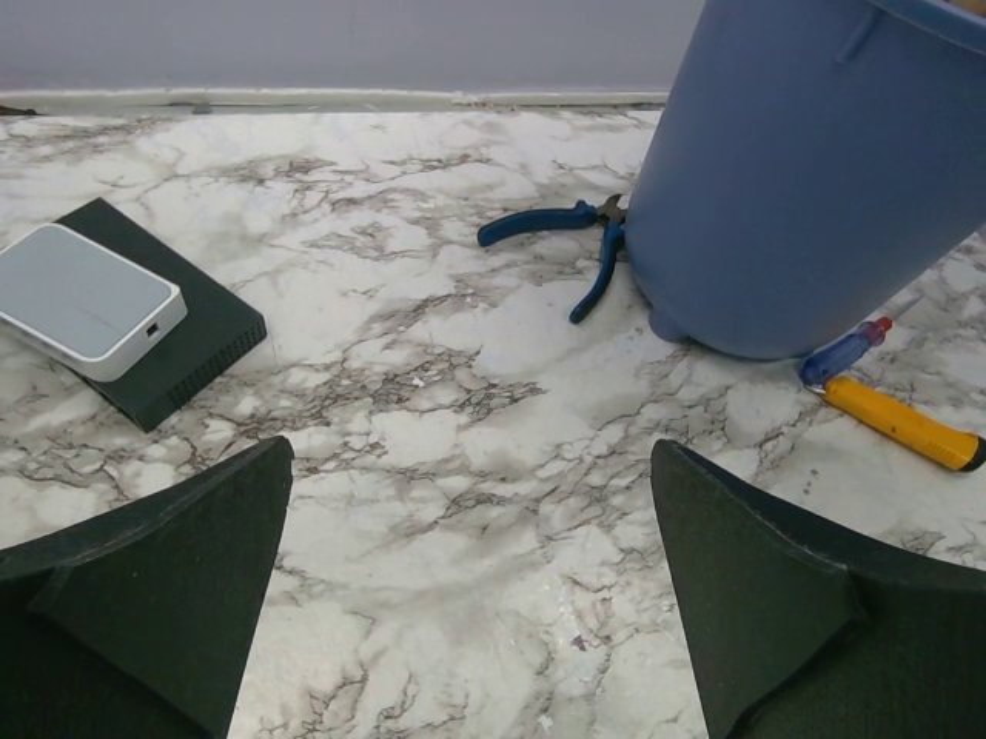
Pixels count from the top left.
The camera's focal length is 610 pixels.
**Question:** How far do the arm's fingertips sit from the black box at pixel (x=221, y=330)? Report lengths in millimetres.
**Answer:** roughly 296 millimetres

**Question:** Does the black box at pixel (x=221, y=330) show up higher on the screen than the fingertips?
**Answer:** yes

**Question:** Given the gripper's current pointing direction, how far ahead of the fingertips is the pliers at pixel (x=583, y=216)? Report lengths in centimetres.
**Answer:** roughly 36.1 centimetres

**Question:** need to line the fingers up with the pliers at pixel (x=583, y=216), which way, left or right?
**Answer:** right

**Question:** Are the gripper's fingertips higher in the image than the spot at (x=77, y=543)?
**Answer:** yes

